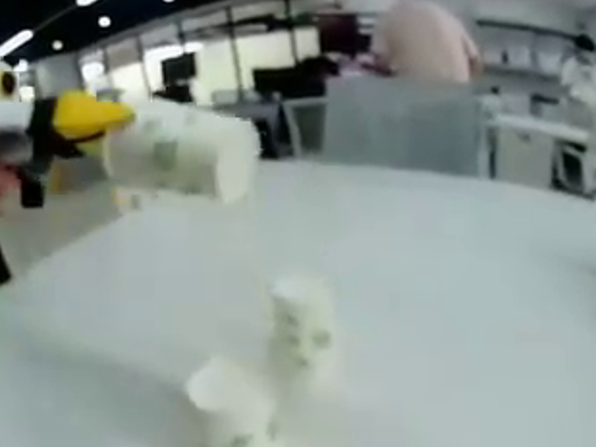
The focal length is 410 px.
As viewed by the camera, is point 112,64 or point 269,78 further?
point 112,64

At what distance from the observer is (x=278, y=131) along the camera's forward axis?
4435mm

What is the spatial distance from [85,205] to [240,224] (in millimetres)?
3991

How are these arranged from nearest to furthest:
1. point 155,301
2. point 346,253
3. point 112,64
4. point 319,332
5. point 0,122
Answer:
point 0,122, point 319,332, point 155,301, point 346,253, point 112,64

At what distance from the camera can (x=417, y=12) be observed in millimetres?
1780

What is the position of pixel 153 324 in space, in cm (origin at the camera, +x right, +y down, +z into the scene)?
(-17.2, 12.0, 45.7)

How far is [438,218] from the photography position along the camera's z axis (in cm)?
75.5

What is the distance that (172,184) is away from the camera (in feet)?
0.770

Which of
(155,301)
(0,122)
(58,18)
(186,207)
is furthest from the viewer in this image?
(58,18)

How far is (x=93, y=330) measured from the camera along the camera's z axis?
1.464ft

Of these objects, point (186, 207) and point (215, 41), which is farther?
point (215, 41)

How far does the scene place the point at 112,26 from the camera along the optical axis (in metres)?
5.290

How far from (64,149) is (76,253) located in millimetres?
533

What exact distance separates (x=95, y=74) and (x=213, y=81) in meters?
1.783

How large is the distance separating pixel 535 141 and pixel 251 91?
3751mm

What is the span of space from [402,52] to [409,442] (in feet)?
6.235

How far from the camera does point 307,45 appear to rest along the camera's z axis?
5.156 metres

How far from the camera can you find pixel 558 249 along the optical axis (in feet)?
2.052

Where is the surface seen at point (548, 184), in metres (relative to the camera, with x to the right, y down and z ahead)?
(1.720, -0.356, 2.418)

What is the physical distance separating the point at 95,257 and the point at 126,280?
5.70 inches

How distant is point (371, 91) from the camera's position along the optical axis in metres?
1.149

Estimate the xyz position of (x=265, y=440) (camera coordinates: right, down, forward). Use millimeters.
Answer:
(-17, 140, 240)

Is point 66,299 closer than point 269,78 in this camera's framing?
Yes
